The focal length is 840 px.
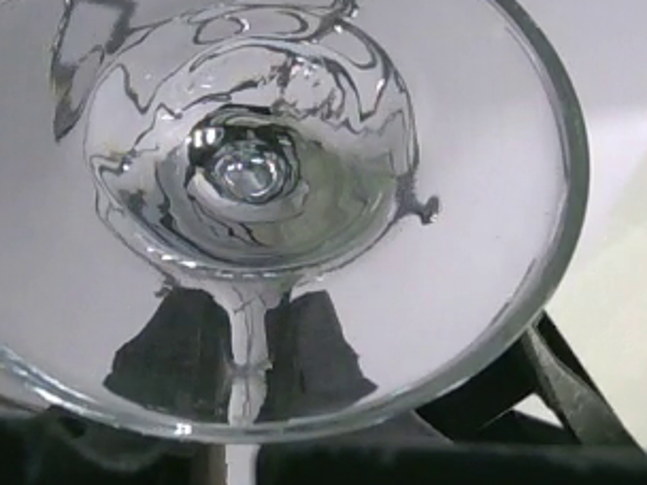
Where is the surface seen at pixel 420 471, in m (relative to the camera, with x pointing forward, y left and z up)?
(0.034, -0.004, -0.009)

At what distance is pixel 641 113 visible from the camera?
113.5 centimetres

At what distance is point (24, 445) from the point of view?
0.121ft

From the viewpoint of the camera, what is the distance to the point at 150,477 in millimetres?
48

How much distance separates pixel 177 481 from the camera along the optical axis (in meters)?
0.056

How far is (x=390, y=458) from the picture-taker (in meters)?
0.035

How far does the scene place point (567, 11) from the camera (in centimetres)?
106.4

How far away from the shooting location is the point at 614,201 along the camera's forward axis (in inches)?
46.02

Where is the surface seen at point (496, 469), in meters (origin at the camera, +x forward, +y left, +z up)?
(0.034, -0.007, -0.009)

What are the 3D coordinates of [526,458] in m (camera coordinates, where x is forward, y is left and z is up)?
(0.034, -0.008, -0.009)

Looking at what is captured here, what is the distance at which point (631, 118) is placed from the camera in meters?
1.134

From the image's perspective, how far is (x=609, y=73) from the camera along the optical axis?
3.626 ft
